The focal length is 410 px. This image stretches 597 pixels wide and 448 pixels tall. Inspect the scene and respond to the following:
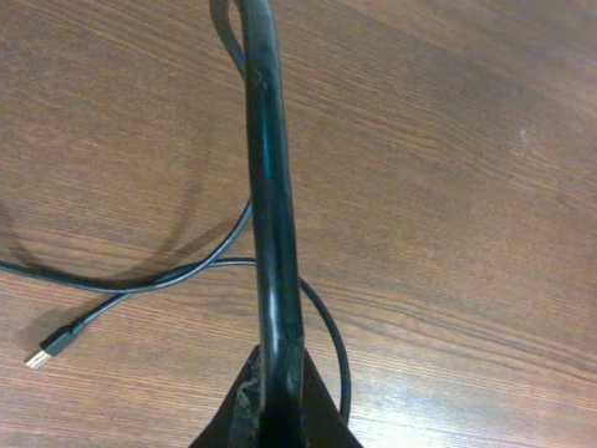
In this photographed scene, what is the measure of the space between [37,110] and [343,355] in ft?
0.963

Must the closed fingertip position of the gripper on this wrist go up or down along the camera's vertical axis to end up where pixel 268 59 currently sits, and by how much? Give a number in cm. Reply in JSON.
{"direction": "up", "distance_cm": 6.4}

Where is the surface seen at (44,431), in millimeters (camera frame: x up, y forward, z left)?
(-139, 264, 171)

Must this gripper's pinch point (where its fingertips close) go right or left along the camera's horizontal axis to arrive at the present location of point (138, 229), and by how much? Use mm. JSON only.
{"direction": "left", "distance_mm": 113}

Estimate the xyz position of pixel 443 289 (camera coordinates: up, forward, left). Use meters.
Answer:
(-0.059, 0.367, -0.131)

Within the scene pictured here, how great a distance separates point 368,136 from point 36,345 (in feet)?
0.977

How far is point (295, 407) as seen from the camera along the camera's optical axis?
0.210 ft

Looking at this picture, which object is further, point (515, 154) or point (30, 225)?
point (515, 154)

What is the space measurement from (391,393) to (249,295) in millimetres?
152

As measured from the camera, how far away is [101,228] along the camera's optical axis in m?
0.282

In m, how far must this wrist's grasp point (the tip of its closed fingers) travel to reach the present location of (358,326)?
0.255

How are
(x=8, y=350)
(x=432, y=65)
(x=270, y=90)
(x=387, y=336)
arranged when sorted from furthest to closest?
(x=432, y=65)
(x=387, y=336)
(x=8, y=350)
(x=270, y=90)

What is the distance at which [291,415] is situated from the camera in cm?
6.3

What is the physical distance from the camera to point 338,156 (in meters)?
0.343

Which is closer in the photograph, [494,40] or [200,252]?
[200,252]

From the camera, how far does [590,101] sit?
43.9 centimetres

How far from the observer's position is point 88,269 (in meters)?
0.278

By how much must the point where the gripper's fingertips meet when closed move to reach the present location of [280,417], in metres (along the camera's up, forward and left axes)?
(0.004, -0.032, -0.001)

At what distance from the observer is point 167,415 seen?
0.289 meters

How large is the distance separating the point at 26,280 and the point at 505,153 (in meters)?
0.422

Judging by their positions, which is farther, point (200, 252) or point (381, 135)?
point (381, 135)

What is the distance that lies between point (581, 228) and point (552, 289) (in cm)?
7.5

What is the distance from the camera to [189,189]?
0.302 meters

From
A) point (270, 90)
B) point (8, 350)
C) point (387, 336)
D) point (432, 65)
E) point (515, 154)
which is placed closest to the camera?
point (270, 90)

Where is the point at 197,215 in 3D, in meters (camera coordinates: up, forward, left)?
(0.006, 0.303, 0.077)

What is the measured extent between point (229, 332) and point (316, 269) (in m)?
0.085

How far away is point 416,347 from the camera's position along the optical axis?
35.6 cm
